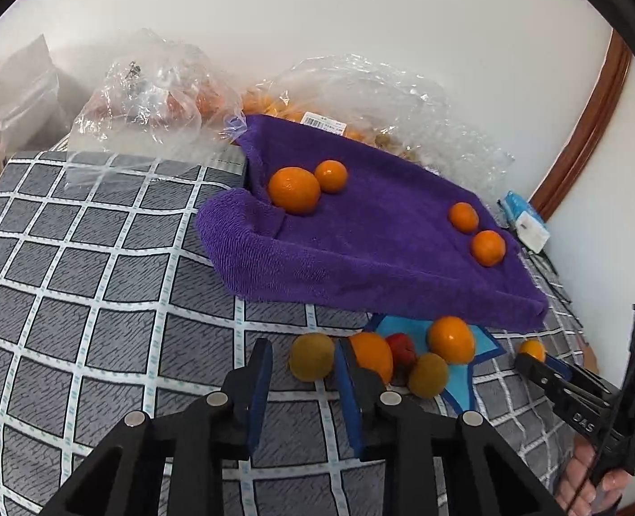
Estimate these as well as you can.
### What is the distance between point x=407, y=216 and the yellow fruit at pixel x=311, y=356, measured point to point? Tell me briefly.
Around 21.1 centimeters, point to point.

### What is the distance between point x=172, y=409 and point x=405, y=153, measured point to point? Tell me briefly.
Around 39.4 centimeters, point to point.

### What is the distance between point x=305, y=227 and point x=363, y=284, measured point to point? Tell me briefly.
Around 7.2 centimeters, point to point.

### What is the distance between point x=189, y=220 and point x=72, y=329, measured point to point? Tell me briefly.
Around 10.4 centimeters, point to point.

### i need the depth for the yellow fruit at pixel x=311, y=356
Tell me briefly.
About 12.4 centimeters.

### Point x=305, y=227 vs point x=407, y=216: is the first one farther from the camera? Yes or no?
No

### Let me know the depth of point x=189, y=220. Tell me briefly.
17.0 centimeters from the camera.

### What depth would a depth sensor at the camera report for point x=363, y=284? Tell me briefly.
Looks like 15.7 centimeters.

